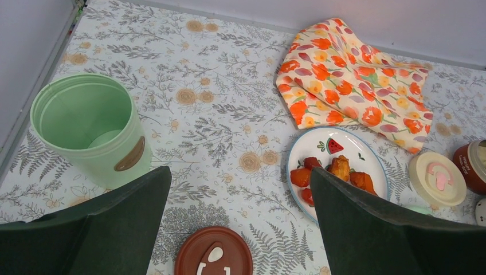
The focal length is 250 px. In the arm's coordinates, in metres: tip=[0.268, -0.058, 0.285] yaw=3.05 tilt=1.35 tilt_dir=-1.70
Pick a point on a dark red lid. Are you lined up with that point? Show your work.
Dark red lid: pixel (215, 237)
Where the gripper would land if lowered vertically: (211, 228)
Error right in the picture: about 0.007 m
Error up in the picture: about -0.012 m
Picture right, in the arm's axes = (cos(yaw), sin(yaw)) = (cos(3.05), sin(3.05)) = (-0.996, 0.091)
Picture up, in the arm's axes = (-sin(yaw), cos(yaw)) = (-0.091, -0.996)
Move = error right * picture right + error up * picture up = 0.007 * (-0.996, 0.091) + (-0.012) * (-0.091, -0.996) = (-0.006, 0.013) m
Goal = tip + move = (0.268, -0.058) + (-0.006, 0.013) = (0.262, -0.045) m
Length of the move = sqrt((-0.006)^2 + 0.013^2) = 0.014 m
Lined up (within 0.02 m)? 0.014 < 0.02, so yes
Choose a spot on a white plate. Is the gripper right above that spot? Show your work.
White plate: pixel (309, 146)
Where the gripper would land if lowered vertically: (211, 228)
Error right in the picture: about 0.183 m
Error up in the picture: about 0.160 m
Picture right, in the arm's axes = (cos(yaw), sin(yaw)) = (cos(3.05), sin(3.05)) = (-0.996, 0.091)
Picture up, in the arm's axes = (-sin(yaw), cos(yaw)) = (-0.091, -0.996)
Move = error right * picture right + error up * picture up = 0.183 * (-0.996, 0.091) + 0.160 * (-0.091, -0.996) = (-0.197, -0.143) m
Goal = tip + move = (0.268, -0.058) + (-0.197, -0.143) = (0.071, -0.201) m
Length of the move = sqrt((-0.197)^2 + (-0.143)^2) = 0.243 m
Lined up (within 0.02 m)? 0.243 >= 0.02, so no
